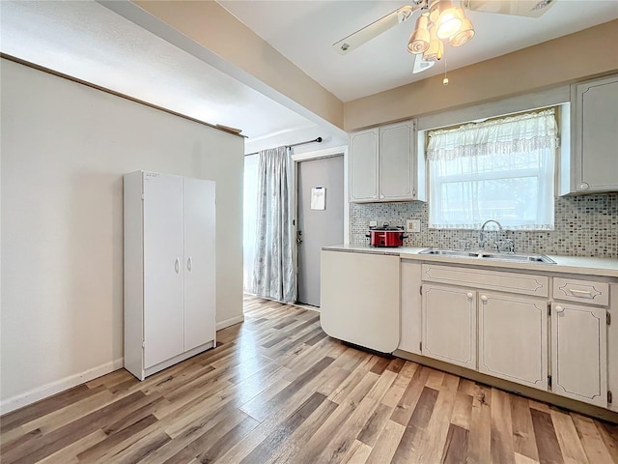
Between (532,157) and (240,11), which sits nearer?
(240,11)

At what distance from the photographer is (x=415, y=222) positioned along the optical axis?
9.39ft

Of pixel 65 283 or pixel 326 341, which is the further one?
pixel 326 341

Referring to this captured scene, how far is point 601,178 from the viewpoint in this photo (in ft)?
6.06

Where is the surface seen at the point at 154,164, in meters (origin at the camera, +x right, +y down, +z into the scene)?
(-1.44, -0.62, 2.45)

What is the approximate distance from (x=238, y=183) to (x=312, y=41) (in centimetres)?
173

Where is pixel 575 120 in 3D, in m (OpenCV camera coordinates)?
(1.96, -0.82, 1.94)

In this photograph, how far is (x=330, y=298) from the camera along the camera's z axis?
272cm

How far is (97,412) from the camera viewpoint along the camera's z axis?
169 centimetres

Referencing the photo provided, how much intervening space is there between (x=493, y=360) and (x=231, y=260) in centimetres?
268

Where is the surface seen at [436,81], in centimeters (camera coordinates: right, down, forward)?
(119, -140, 246)

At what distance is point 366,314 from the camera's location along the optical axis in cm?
247

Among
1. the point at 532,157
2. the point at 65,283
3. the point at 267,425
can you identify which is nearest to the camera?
the point at 267,425

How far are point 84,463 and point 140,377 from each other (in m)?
0.74

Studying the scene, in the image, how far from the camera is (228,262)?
3.16m

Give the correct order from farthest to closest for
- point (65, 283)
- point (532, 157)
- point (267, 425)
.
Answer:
point (532, 157)
point (65, 283)
point (267, 425)

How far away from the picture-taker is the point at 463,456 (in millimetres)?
1383

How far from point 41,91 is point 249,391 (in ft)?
8.39

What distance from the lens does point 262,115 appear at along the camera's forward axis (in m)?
3.37

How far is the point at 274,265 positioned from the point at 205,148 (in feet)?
6.32

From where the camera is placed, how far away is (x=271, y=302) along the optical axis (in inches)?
160

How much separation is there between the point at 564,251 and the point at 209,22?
3118 millimetres
